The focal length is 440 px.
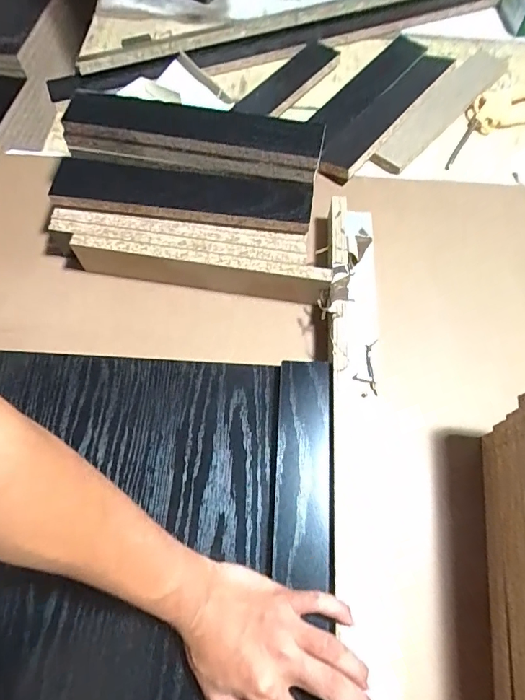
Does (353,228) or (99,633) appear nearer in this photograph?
(99,633)

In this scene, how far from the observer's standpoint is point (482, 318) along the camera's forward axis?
58.7cm

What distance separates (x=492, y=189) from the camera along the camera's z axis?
0.59 m

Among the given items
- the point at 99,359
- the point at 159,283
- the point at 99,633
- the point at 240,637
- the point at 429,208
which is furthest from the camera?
the point at 429,208

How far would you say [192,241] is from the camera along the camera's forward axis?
19.54 inches

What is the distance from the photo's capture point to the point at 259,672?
323mm

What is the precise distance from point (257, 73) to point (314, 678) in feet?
2.43

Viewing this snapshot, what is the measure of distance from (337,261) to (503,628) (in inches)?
15.00

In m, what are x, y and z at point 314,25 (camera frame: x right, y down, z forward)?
(0.083, -0.517, 0.703)

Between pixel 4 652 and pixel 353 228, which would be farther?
pixel 353 228

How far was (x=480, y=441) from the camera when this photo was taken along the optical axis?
0.46 metres

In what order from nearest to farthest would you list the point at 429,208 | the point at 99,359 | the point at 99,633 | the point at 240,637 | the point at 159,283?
the point at 240,637
the point at 99,633
the point at 99,359
the point at 159,283
the point at 429,208

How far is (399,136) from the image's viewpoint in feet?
2.02

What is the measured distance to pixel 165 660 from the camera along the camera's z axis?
37.6 cm

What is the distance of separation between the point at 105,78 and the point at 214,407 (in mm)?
527

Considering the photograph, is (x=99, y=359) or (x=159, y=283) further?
(x=159, y=283)

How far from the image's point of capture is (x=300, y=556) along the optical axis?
39.2 centimetres

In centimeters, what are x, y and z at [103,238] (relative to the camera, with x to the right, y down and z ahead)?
(-17.8, -12.5, 49.4)

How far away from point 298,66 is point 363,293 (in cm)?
40.8

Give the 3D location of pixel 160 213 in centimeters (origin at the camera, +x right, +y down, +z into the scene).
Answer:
(-11.5, -15.3, 49.7)

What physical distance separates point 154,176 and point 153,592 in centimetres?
43.3

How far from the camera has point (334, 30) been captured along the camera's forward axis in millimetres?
708

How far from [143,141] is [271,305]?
23.5 centimetres
